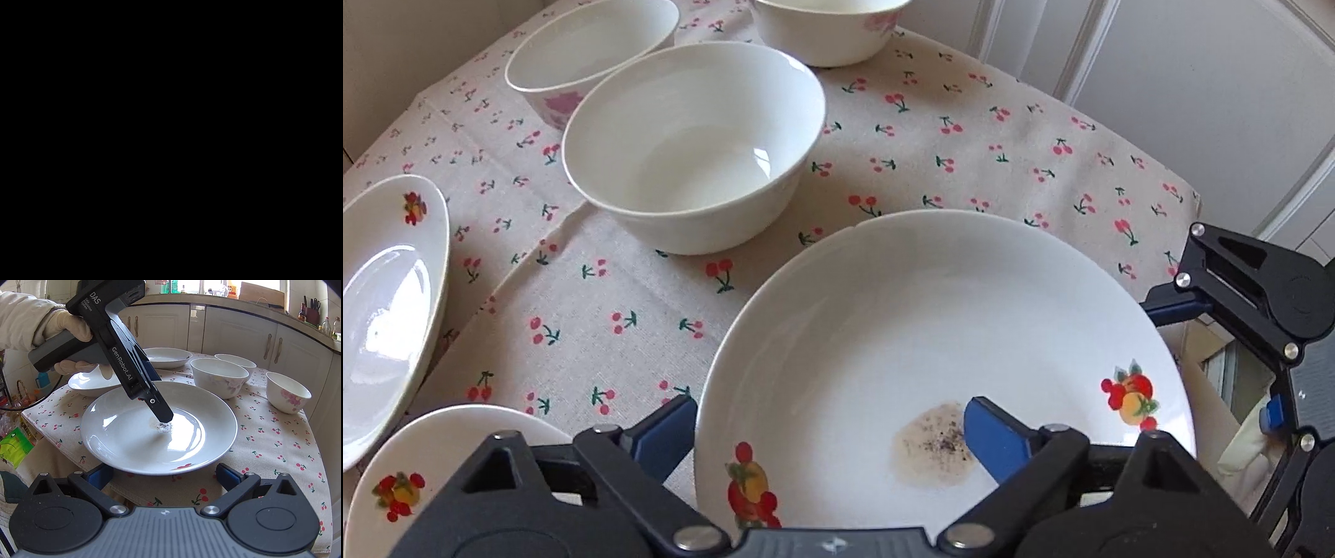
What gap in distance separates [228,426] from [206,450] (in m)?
0.034

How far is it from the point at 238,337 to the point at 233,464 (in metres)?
0.742

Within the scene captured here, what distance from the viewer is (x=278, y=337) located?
533 millimetres

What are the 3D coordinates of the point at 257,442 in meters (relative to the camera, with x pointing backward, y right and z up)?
(-0.184, 0.120, -0.020)

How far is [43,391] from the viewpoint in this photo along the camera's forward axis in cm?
118.2

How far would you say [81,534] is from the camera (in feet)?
0.125

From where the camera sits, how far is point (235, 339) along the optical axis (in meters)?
0.651

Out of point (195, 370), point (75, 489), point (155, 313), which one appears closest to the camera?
point (75, 489)

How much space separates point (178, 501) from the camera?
0.125 m

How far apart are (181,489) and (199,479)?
2.1 cm

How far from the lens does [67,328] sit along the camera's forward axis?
0.129m

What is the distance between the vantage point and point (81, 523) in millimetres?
43

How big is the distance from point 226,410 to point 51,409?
0.291m

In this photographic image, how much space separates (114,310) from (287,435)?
11.62 inches

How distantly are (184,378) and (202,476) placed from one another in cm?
25.2

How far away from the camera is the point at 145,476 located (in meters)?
0.144

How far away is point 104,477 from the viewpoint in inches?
4.42

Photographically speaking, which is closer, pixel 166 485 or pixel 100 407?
pixel 166 485

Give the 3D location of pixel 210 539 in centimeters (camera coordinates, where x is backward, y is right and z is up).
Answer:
(-4.1, 1.5, -3.6)

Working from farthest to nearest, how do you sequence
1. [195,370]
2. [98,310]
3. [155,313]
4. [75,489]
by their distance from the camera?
1. [155,313]
2. [195,370]
3. [98,310]
4. [75,489]

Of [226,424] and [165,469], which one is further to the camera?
[226,424]

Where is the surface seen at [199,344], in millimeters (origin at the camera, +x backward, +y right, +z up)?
(-757, 177, 438)

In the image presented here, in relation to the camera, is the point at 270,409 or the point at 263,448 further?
the point at 270,409
